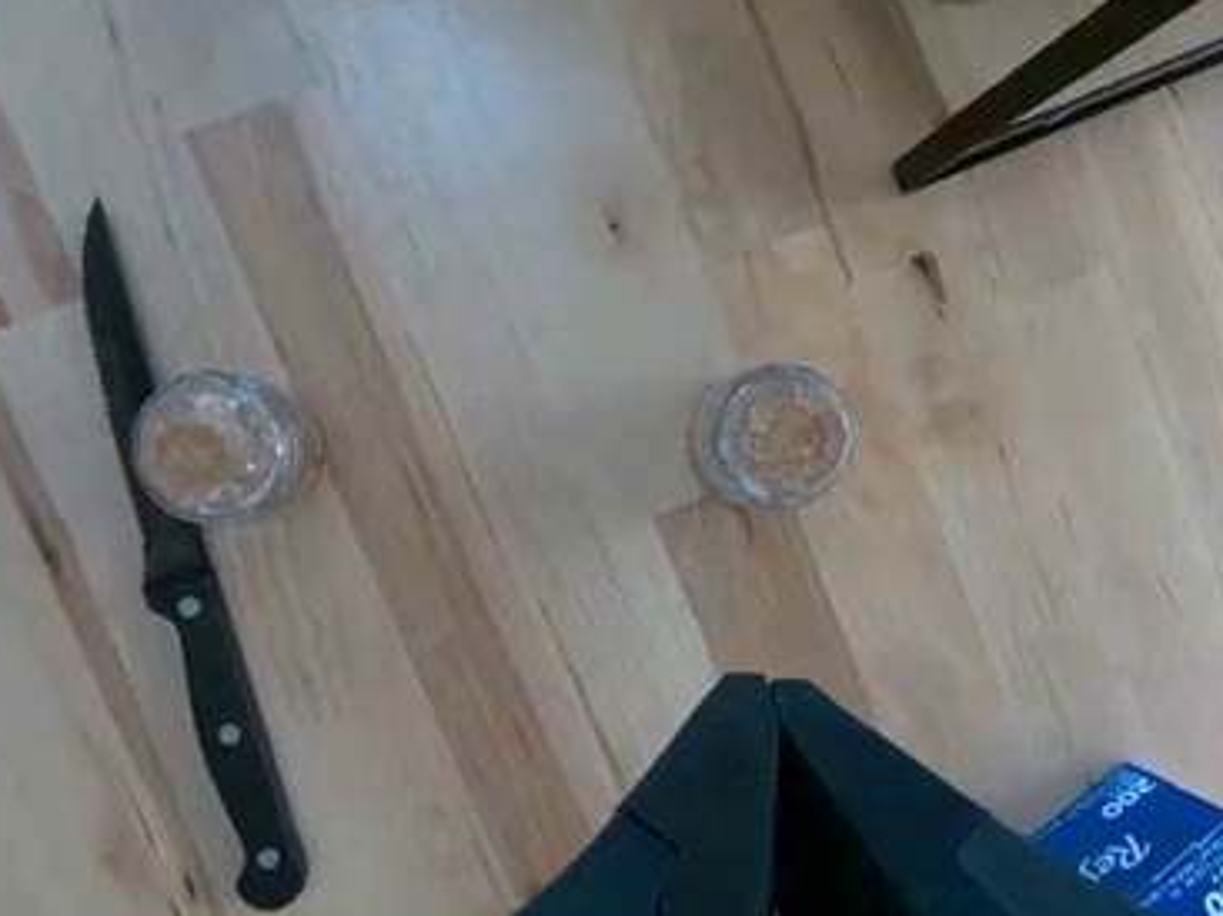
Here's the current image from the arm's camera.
the spice jar at pixel x=776, y=426, width
(Unit: inches)

1.7 inches

